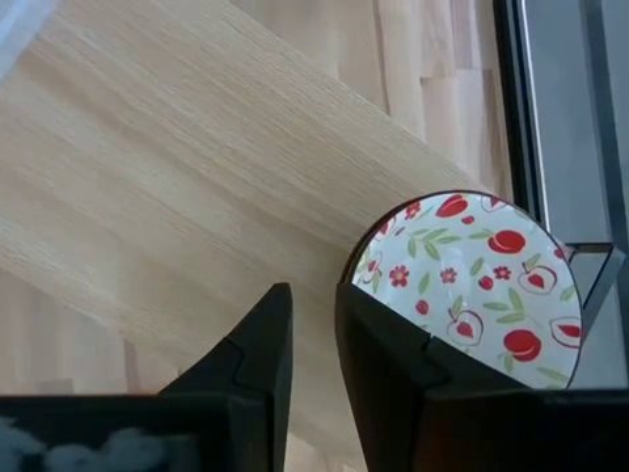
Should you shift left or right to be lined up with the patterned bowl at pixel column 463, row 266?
right
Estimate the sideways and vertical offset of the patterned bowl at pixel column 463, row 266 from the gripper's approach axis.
8.6 cm right / 4.0 cm down
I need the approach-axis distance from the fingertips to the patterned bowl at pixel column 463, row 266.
approximately 11.3 cm
